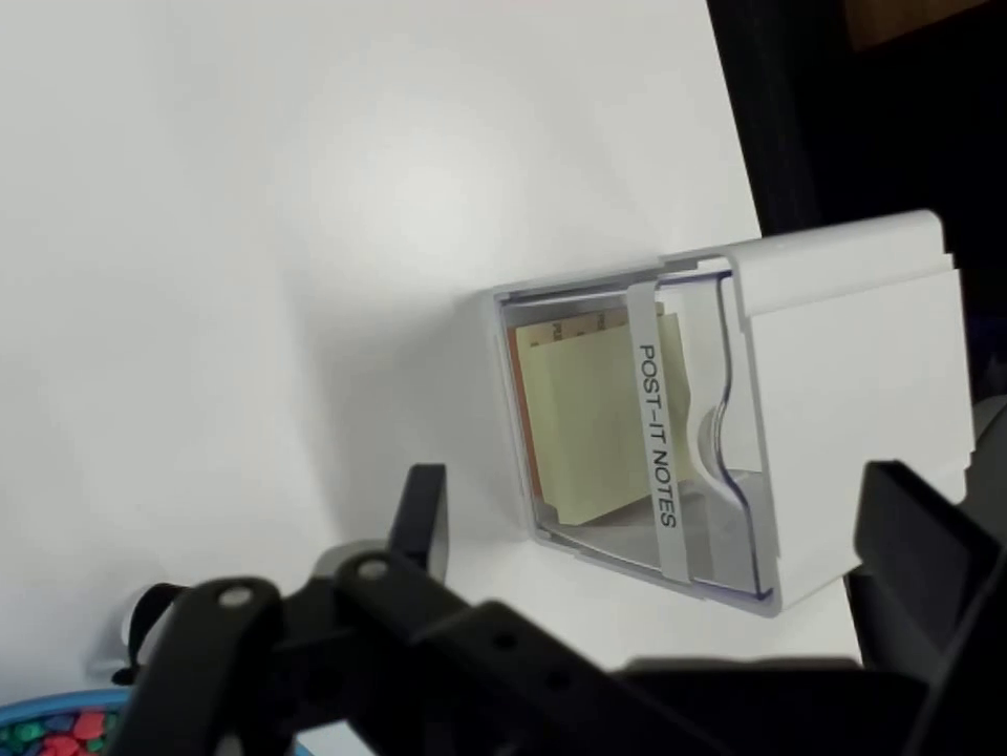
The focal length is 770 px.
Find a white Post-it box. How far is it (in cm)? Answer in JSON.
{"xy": [735, 369], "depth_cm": 22.8}
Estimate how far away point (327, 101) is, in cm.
28.8
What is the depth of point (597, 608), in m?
0.37
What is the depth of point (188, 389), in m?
0.26
